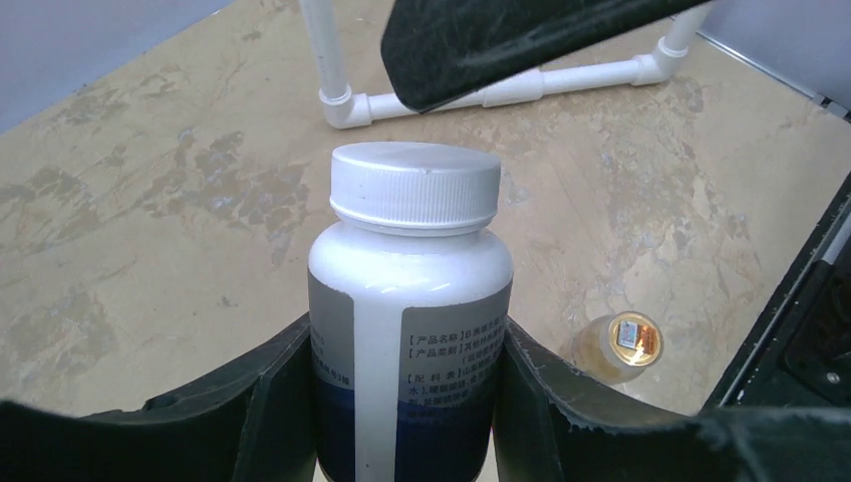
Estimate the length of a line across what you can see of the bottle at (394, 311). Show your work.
Real span ≈ 4.6 cm
Opposite edges: (310, 311), (507, 311)
Apparent span = 507 − 310 = 197 px
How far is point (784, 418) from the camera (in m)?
0.033
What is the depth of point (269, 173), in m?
0.456
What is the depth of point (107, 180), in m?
0.447
